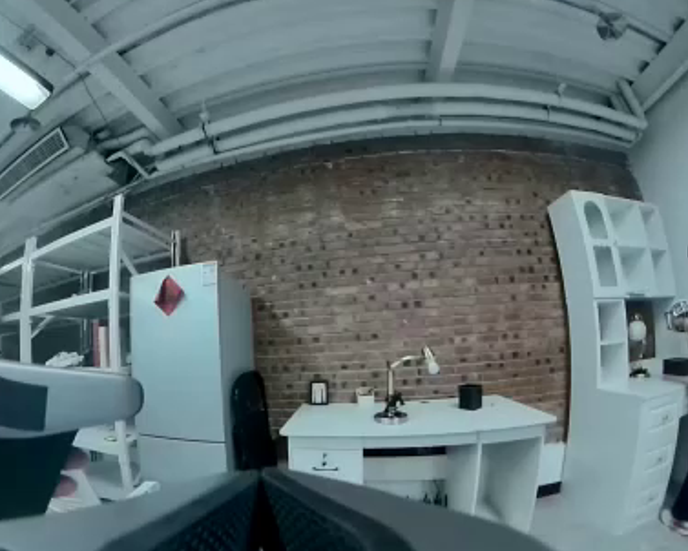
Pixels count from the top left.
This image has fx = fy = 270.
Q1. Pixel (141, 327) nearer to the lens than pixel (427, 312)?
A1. Yes

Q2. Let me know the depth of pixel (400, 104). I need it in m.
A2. 1.80 metres

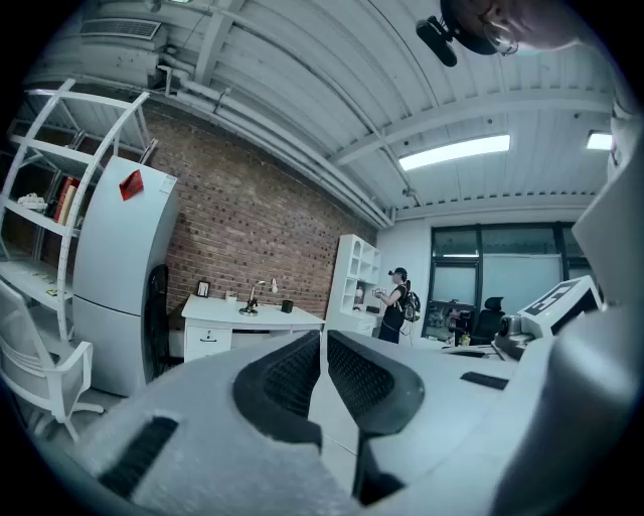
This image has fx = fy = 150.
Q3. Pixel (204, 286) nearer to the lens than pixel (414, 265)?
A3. Yes

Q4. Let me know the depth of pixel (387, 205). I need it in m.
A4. 3.01 metres

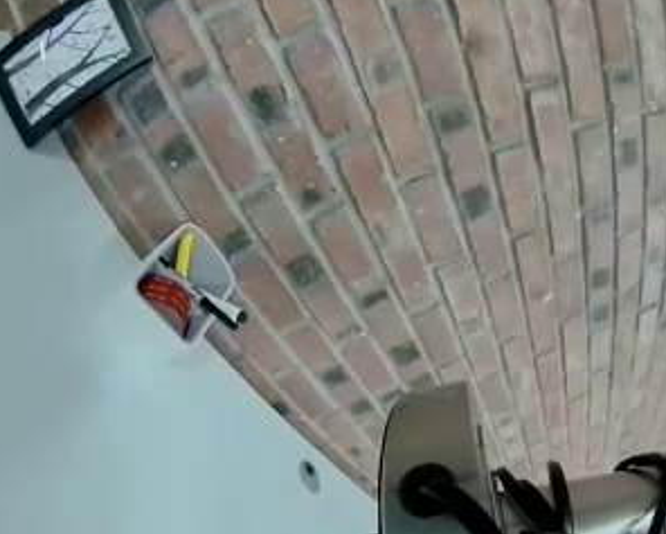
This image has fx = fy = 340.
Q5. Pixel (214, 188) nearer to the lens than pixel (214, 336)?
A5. Yes

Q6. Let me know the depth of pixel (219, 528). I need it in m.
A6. 0.31 metres

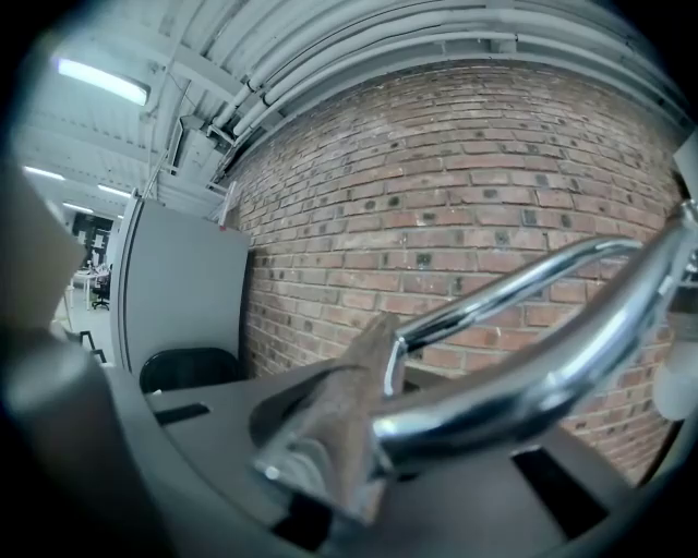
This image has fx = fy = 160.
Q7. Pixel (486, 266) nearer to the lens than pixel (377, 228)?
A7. Yes

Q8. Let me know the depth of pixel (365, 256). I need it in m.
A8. 0.48 metres

